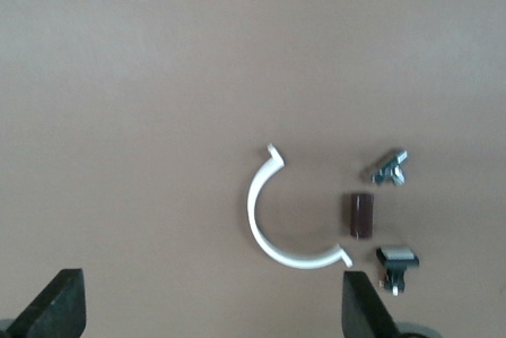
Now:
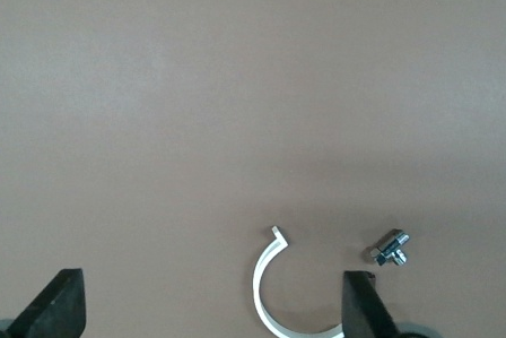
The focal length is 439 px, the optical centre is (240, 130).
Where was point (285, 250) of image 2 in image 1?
[281, 169]
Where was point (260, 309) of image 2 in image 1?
[255, 231]
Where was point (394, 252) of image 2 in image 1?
[393, 172]
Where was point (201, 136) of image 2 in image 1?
[192, 50]
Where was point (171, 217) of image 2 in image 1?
[161, 137]
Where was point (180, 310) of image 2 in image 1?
[172, 233]
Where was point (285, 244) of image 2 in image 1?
[281, 163]
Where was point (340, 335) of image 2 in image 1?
[337, 255]
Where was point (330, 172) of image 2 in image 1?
[328, 89]
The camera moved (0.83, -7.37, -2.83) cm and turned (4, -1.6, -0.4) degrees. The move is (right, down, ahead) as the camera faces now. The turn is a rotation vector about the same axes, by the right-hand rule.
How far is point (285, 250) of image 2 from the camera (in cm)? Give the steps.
Match in image 1: (281, 169)
Lens distortion: small
Corrected for the turn = (281, 169) rotated by (-4, 1.6, 0.4) degrees = (293, 201)
Disparity in y = 201 - 250 = -49 px
Pixels from centre = 201 - 130 = 71 px
Depth = (focal length * move down - pixels from centre * move ahead) / disparity = (439 * (-7.37) - 71 * (-2.83)) / (-49) = (-3235.43 - (-200.93)) / (-49) = -3034.5 / (-49) = 61.9 cm
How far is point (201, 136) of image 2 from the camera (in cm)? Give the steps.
Match in image 1: (192, 50)
Lens distortion: small
Corrected for the turn = (192, 50) rotated by (-4, 1.6, 0.4) degrees = (205, 81)
Disparity in y = 81 - 136 = -55 px
Pixels from centre = 81 - 130 = -49 px
Depth = (focal length * move down - pixels from centre * move ahead) / disparity = (439 * (-7.37) - (-49) * (-2.83)) / (-55) = (-3235.43 - 138.67) / (-55) = -3374.1 / (-55) = 61.3 cm
